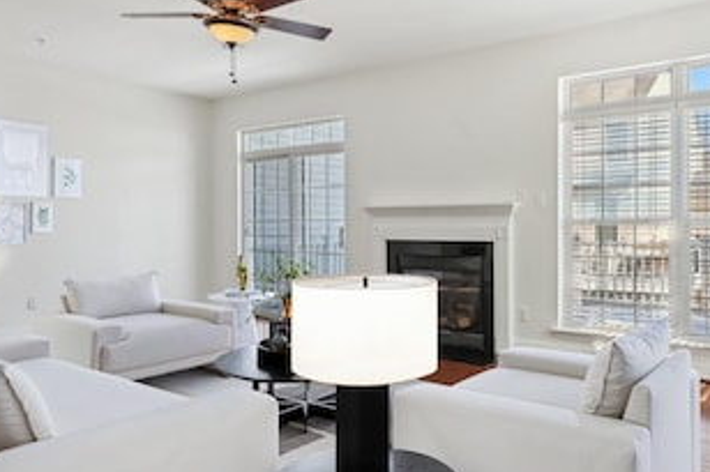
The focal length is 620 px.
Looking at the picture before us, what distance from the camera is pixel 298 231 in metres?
7.47

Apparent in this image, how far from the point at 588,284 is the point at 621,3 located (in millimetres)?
2282

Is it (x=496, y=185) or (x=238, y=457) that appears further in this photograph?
(x=496, y=185)

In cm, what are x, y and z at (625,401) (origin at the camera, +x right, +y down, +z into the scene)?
(92, 56, 202)

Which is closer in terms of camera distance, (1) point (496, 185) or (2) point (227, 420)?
(2) point (227, 420)

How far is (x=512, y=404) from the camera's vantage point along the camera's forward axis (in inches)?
86.4

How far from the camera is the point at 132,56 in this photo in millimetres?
6134

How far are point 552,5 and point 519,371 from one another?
2941 mm

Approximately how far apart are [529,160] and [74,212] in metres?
4.84

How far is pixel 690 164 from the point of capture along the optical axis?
4561 mm

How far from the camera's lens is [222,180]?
324 inches

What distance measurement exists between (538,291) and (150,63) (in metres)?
4.41

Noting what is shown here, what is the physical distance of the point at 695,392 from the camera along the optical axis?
2610mm

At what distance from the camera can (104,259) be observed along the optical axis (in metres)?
7.24

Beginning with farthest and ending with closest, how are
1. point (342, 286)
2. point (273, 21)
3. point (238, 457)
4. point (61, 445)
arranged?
1. point (273, 21)
2. point (238, 457)
3. point (61, 445)
4. point (342, 286)

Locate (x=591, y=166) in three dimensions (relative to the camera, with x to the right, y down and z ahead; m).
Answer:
(2.04, -0.60, 5.11)

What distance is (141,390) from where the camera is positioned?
110 inches

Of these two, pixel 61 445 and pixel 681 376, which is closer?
pixel 61 445

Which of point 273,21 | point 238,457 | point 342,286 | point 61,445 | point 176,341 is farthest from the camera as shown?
point 176,341

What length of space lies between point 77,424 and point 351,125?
15.8ft

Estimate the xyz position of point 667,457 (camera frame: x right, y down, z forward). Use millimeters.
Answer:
(1131, 795, 2152)

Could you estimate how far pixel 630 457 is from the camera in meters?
1.83

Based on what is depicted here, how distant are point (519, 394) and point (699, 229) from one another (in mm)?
2860
